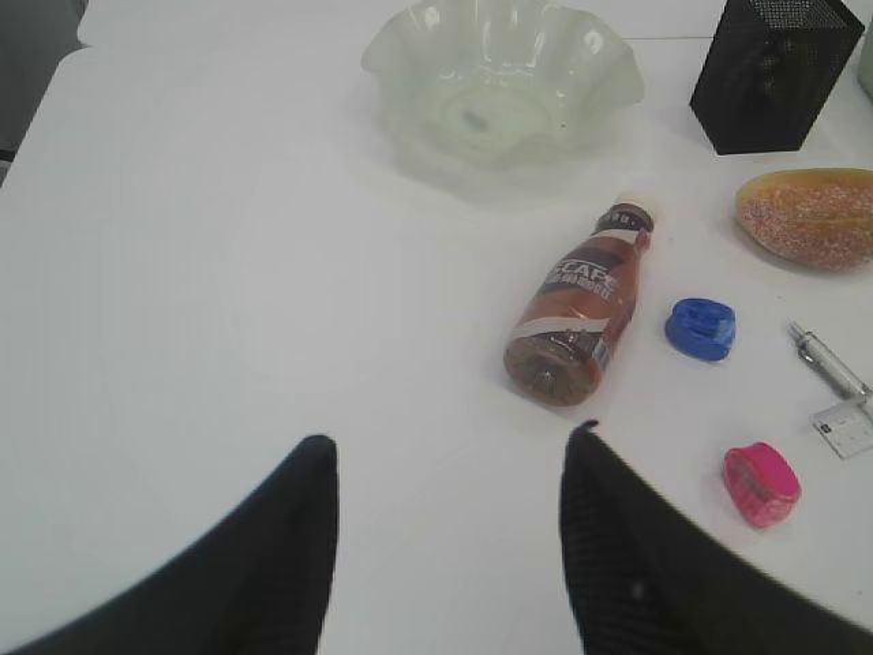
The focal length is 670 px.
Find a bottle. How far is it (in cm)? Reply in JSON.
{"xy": [565, 337], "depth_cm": 36.5}
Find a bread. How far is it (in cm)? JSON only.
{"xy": [810, 217], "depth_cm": 44.4}
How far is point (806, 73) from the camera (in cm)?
49.8
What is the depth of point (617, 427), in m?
0.396
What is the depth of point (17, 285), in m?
0.450
